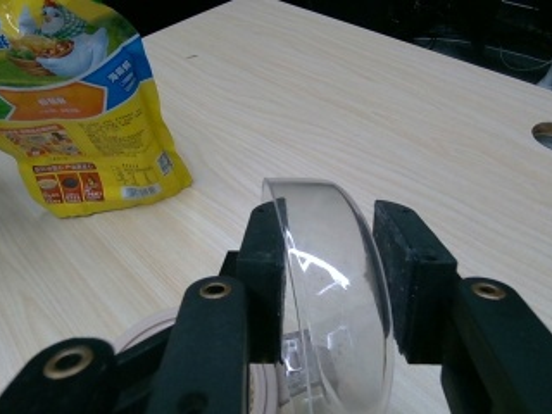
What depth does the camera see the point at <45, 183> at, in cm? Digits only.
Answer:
32.6
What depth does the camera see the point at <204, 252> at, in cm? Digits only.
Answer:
30.7
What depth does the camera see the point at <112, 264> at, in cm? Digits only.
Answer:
30.7
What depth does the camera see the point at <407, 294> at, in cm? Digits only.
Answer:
7.7
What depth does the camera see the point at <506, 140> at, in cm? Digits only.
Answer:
36.7
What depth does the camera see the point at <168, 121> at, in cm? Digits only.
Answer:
42.8
